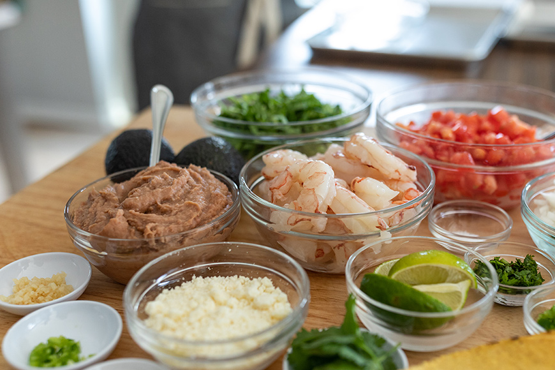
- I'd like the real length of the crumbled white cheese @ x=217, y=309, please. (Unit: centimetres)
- 9 cm
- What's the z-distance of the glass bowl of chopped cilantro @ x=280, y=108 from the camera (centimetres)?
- 75 cm
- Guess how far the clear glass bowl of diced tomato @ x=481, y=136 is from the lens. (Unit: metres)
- 0.68 m
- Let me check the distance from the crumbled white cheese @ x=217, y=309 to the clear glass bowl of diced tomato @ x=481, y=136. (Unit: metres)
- 0.31 m
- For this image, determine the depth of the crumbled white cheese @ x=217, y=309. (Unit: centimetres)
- 51 cm
